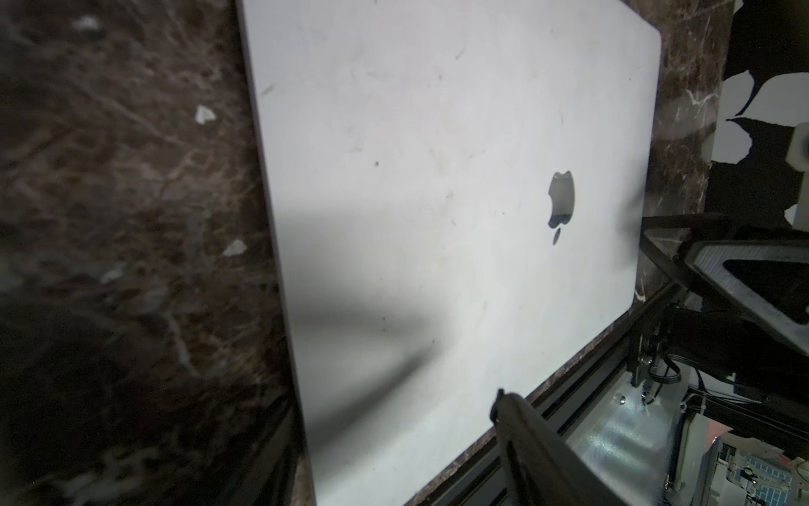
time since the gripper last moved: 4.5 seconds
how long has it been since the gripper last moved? 4.5 seconds
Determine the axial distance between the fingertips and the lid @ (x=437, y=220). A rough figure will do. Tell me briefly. The lid @ (x=437, y=220) is 4 centimetres ahead.
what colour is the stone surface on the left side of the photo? dark brown with lighter veins
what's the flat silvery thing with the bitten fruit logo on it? it's a closed apple laptop.
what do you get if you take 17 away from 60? 60 minus 17 is 43.
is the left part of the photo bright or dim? pretty dim
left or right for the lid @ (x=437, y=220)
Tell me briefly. From what I can see, right.
